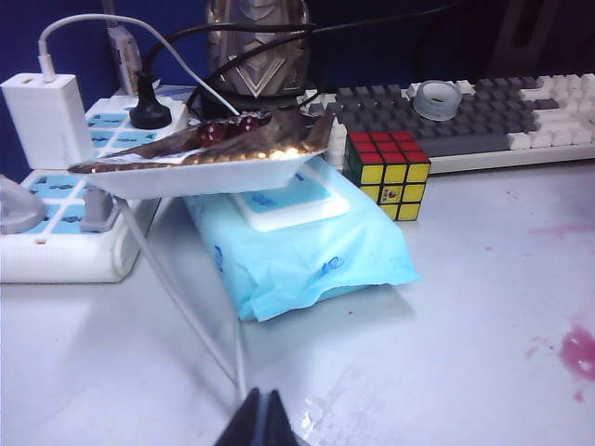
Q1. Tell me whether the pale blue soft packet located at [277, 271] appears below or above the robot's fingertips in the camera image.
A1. above

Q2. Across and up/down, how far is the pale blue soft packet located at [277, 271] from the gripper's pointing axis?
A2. left: 0.8 cm, then down: 5.9 cm

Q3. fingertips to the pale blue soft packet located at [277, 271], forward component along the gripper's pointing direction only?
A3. roughly 12.9 cm

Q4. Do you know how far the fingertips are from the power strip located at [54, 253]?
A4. roughly 23.3 cm

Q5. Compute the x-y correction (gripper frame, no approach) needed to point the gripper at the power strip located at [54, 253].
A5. left: 15.3 cm, then down: 6.9 cm

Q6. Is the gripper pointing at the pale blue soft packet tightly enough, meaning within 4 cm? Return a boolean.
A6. false

